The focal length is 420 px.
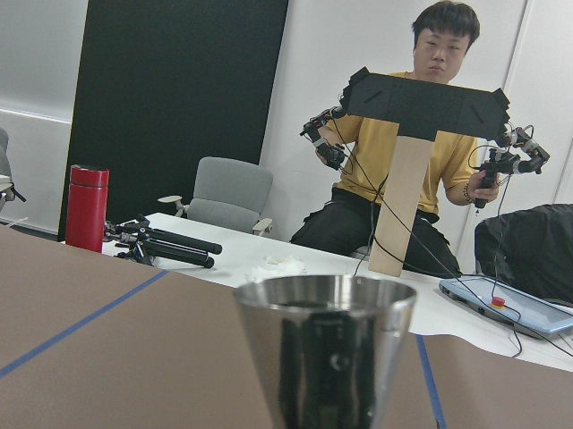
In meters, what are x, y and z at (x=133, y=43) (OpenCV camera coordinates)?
(-0.863, -0.980, 2.344)

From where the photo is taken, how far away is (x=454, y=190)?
1582mm

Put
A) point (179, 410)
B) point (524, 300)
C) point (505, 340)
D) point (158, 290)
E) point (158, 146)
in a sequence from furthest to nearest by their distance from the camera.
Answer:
1. point (158, 146)
2. point (524, 300)
3. point (505, 340)
4. point (158, 290)
5. point (179, 410)

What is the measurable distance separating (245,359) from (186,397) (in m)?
0.092

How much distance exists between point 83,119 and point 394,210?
2.069 metres

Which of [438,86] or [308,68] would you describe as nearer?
[438,86]

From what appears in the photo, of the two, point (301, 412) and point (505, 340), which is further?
point (505, 340)

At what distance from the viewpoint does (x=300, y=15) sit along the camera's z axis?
2325 millimetres

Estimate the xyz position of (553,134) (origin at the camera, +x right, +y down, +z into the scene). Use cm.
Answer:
(144.1, -44.6, 224.2)

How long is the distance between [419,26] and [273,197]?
1.364 m

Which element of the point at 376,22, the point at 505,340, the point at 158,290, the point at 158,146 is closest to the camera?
the point at 158,290

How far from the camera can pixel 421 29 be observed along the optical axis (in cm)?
141.0

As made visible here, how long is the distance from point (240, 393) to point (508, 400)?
0.312m

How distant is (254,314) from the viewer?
0.231m

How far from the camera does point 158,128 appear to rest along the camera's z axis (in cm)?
242.2

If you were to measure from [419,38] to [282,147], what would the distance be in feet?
3.856

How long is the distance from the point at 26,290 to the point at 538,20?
256.5 cm

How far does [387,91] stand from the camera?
1.124m

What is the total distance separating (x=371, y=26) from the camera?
229.6 centimetres

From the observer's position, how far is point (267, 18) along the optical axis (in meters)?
2.254

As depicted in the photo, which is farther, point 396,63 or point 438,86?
point 396,63

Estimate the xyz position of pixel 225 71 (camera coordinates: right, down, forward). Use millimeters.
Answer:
(-345, -816, 2326)

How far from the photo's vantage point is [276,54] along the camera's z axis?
228.8 cm
